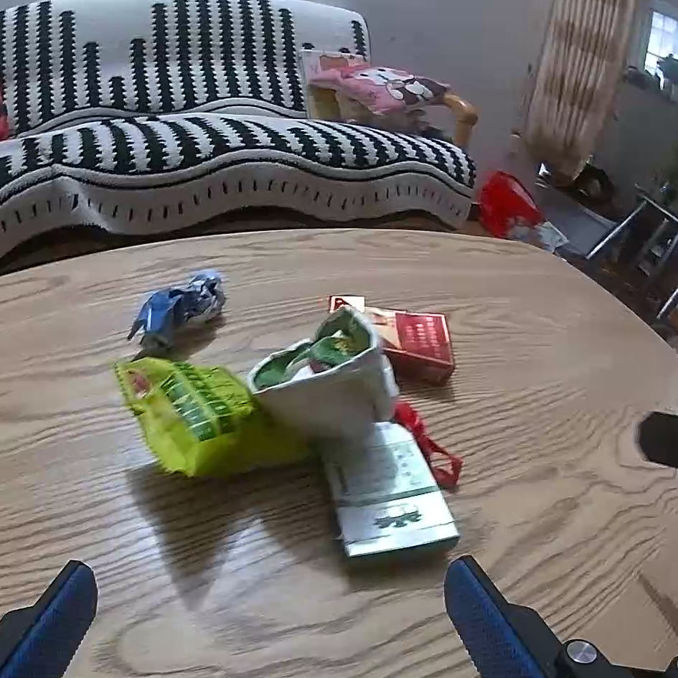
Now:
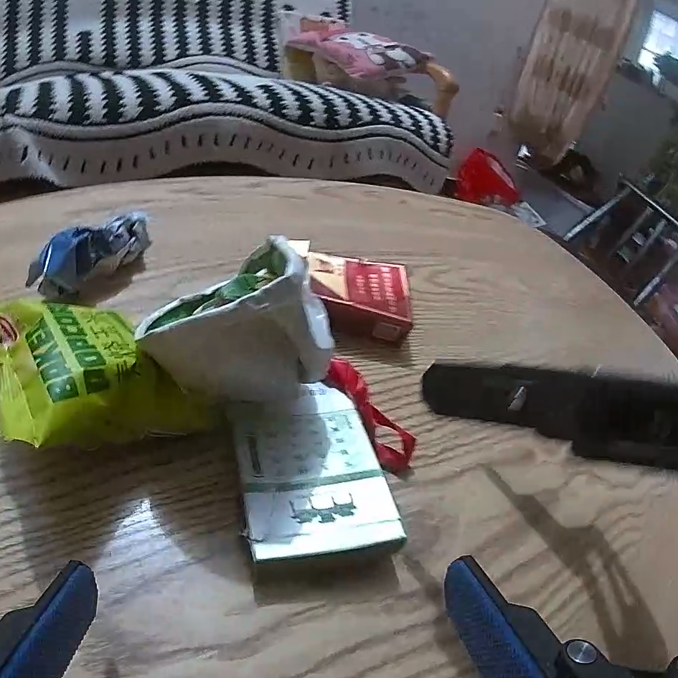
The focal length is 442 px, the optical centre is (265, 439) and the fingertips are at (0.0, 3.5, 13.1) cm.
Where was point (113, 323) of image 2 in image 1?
[227, 378]
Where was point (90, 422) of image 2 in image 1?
[224, 457]
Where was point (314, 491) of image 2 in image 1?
[388, 504]
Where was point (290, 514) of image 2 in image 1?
[372, 522]
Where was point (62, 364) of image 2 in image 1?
[200, 412]
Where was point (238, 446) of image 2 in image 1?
[328, 473]
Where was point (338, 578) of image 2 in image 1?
[408, 570]
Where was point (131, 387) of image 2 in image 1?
[249, 429]
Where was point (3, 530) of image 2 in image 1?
[139, 544]
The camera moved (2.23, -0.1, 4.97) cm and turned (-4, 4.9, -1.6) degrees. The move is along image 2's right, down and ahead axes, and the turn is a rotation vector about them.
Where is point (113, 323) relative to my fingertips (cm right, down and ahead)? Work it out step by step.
In image 1: (227, 378)
Lens distortion: too large to triangulate
Depth ≈ 15.9 cm
Right of the camera ≈ -5.9 cm
Down from the camera ≈ -4.4 cm
From the fingertips = (right, down, depth) - fingertips = (-5.9, -4.4, 15.9) - (0.0, 3.5, 13.1) = (-5.9, -7.9, 2.8) cm
Is that point where the fingertips would close? no
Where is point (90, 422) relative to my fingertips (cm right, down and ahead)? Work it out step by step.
In image 1: (224, 457)
Lens distortion: too large to triangulate
Depth ≈ 13.7 cm
Right of the camera ≈ -5.8 cm
Down from the camera ≈ -0.5 cm
From the fingertips = (right, down, depth) - fingertips = (-5.8, -0.5, 13.7) - (0.0, 3.5, 13.1) = (-5.8, -4.0, 0.6) cm
Is that point where the fingertips would close? no
